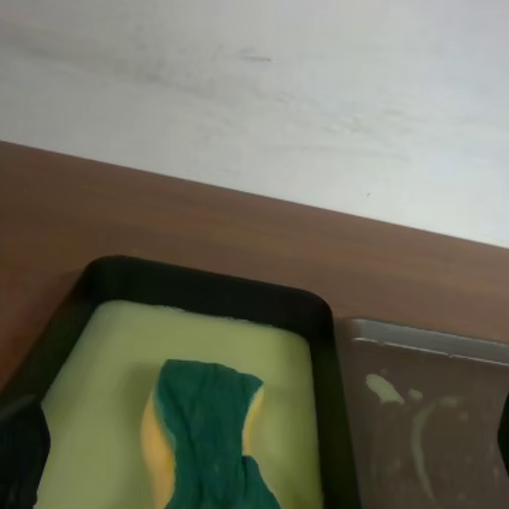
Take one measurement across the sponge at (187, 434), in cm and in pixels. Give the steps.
Physical size ≈ 6.1 cm
Edges: (142, 434), (249, 434)
Size in the image = 249 - 142 = 107 px
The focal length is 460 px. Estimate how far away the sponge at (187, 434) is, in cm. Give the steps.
Distance = focal length · physical size / size in the image = 460 · 6.1 / 107 = 26.2 cm
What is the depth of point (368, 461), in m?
0.295
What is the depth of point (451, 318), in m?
0.474
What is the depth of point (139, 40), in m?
0.539
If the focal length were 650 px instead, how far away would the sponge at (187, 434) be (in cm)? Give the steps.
Distance = focal length · physical size / size in the image = 650 · 6.1 / 107 = 37.1 cm
